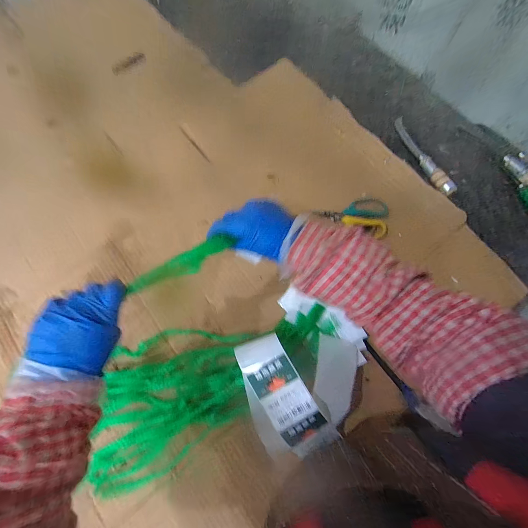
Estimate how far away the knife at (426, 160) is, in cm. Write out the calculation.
Edge pixels: (394, 122), (452, 194)
Actual size across the line of sight ≈ 18.8 cm
Size in pixels = √((452 - 394)² + (194 - 122)²) = 92 px
Focal length ≈ 260 px
Depth = focal length × actual size / size in pixels = 260 × 18.8 / 92 = 53.1 cm
